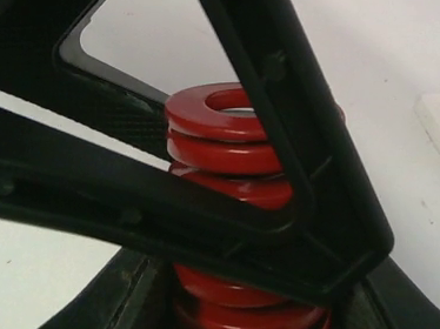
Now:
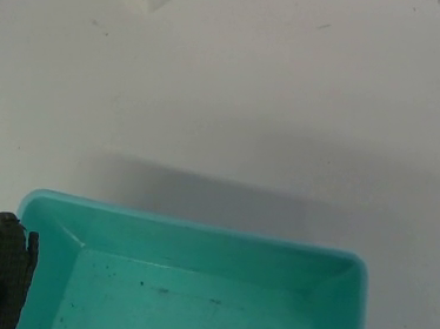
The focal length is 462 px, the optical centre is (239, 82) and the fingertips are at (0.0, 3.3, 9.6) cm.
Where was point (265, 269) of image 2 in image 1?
out of view
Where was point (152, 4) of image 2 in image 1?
out of view
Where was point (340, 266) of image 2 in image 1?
out of view
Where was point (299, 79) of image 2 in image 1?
out of view
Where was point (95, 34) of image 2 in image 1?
[421, 216]
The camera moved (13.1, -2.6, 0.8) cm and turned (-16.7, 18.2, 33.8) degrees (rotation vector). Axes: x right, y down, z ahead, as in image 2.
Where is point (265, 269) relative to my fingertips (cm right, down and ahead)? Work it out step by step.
Same point in image 1: out of view, so can't triangulate
Depth ≈ 21.8 cm
Right of the camera = (x - centre x) * depth / focal length = (265 - 239) * 21.8 / 462 = 1.2 cm
Down from the camera = (y - centre y) * depth / focal length = (269 - 82) * 21.8 / 462 = 8.8 cm
From the fingertips = (right, down, depth) - fingertips = (1.2, 8.8, 21.8) - (0.0, 3.3, 9.6) = (1.2, 5.5, 12.2) cm
Between the fingers? no
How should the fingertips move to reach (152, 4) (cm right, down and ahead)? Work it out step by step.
Same point in image 1: out of view, so can't triangulate
Depth ≈ 33.4 cm
Right of the camera = (x - centre x) * depth / focal length = (152 - 239) * 33.4 / 462 = -6.3 cm
Down from the camera = (y - centre y) * depth / focal length = (4 - 82) * 33.4 / 462 = -5.6 cm
From the fingertips = (right, down, depth) - fingertips = (-6.3, -5.6, 33.4) - (0.0, 3.3, 9.6) = (-6.3, -8.9, 23.8) cm
Between the fingers? no
